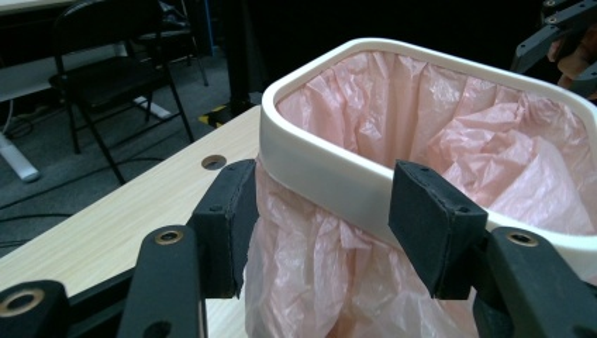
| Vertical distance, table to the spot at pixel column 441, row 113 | 26 centimetres. |
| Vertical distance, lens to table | 38 centimetres. |
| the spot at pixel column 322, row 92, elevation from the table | 29 centimetres. |
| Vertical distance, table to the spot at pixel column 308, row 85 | 30 centimetres. |
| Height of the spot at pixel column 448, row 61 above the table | 30 centimetres. |
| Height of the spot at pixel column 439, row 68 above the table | 29 centimetres. |
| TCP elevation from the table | 30 centimetres. |
